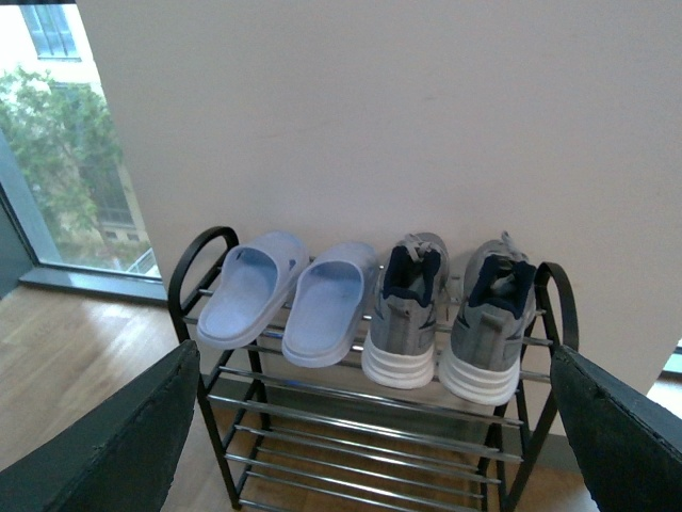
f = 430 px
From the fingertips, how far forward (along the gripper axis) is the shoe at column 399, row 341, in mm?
276

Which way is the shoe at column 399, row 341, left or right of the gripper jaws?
right

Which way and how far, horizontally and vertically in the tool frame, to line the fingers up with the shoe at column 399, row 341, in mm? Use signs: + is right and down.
53, 234

